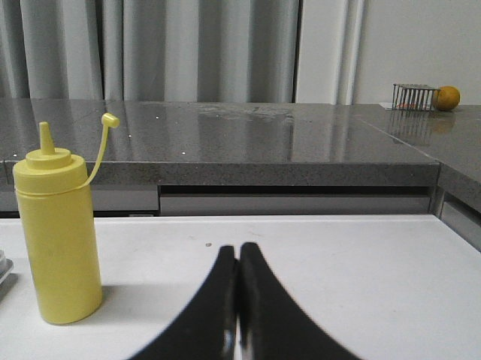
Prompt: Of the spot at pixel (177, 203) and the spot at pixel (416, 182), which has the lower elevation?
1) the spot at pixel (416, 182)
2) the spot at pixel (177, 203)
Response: 2)

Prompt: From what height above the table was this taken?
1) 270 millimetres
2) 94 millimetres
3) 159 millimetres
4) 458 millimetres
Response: 1)

